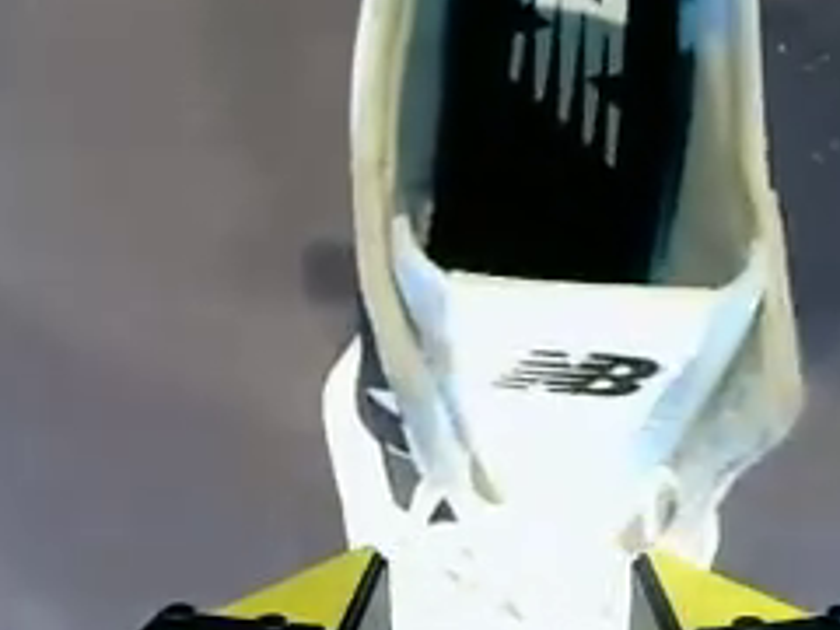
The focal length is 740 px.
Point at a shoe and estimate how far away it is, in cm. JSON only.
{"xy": [491, 194], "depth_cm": 18.1}
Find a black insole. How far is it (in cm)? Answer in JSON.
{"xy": [561, 124], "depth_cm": 16.8}
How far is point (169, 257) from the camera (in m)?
0.213
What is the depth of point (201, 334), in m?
0.220
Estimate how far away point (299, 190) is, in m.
0.210
